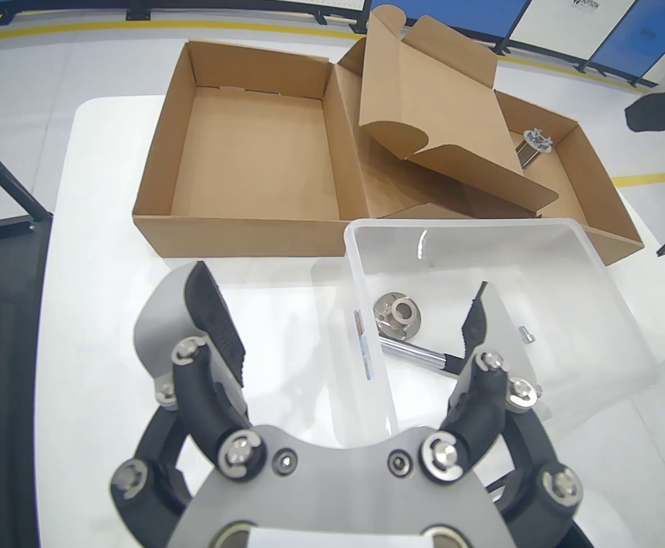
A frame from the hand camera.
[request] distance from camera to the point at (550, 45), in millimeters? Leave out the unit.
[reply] 2209
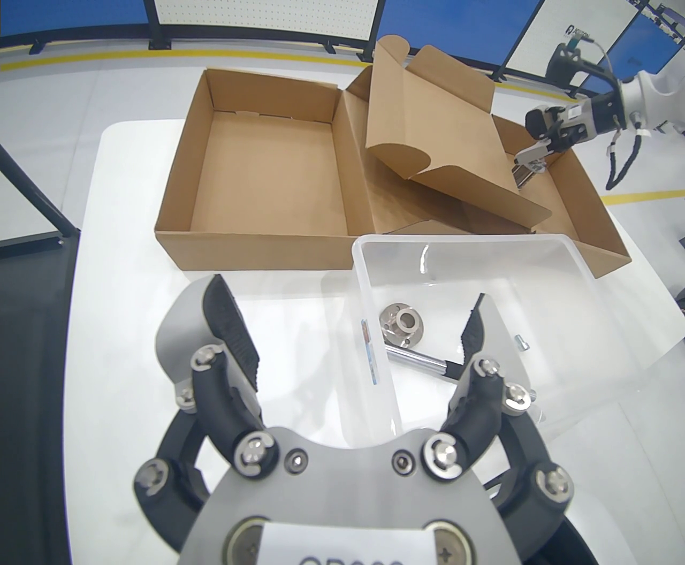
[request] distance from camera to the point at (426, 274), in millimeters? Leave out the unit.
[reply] 342
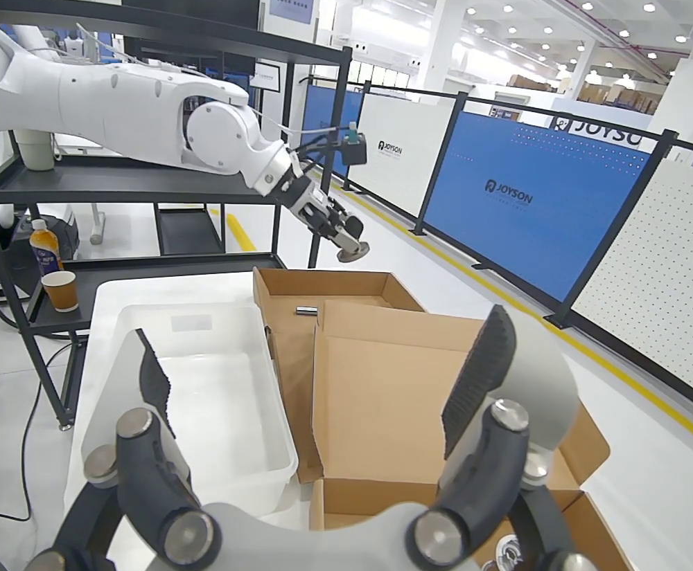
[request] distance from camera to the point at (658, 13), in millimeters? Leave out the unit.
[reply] 3588
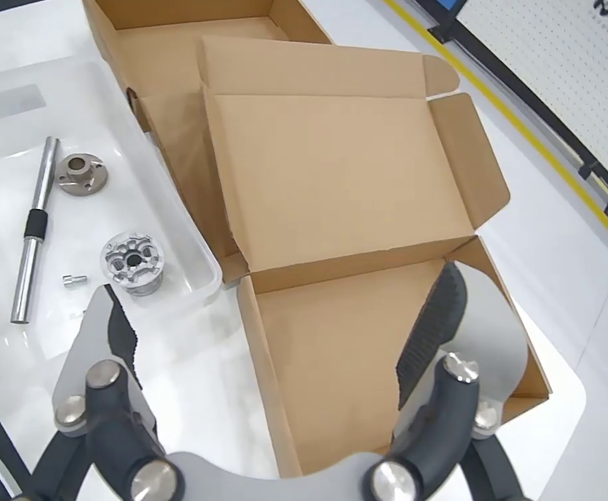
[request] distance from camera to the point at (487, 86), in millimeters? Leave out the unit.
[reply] 1752
